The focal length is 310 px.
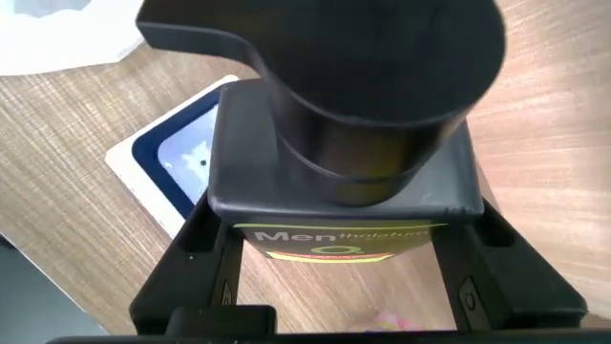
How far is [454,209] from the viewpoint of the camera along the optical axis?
0.252 feet

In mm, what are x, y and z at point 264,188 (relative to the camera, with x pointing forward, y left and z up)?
(76, 9, -4)

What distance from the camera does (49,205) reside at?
0.760ft

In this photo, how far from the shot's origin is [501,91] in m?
0.334

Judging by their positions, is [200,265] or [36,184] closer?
[200,265]

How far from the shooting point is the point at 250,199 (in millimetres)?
75

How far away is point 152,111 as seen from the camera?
265 mm

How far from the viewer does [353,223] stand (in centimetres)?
7.9

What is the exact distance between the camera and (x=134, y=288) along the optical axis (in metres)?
0.261

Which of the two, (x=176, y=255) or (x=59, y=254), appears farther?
(x=59, y=254)

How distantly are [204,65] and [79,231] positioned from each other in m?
0.171

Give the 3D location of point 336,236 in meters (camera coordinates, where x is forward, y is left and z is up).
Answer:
(0.093, -0.010, -0.020)

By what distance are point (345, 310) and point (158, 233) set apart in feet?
0.769

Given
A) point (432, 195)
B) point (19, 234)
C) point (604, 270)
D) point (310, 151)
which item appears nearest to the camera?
point (310, 151)

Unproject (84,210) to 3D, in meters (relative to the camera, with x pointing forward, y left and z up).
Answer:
(0.243, 0.172, -0.032)

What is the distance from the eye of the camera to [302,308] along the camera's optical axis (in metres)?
0.346

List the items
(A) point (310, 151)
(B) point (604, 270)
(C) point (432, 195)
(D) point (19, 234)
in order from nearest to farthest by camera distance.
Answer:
1. (A) point (310, 151)
2. (C) point (432, 195)
3. (D) point (19, 234)
4. (B) point (604, 270)

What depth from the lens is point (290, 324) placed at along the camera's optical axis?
339mm

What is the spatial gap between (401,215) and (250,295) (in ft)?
0.910

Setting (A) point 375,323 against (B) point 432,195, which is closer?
(B) point 432,195

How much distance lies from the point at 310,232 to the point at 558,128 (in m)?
0.350

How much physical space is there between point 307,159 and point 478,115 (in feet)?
1.261

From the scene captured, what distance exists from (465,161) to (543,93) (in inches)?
12.11
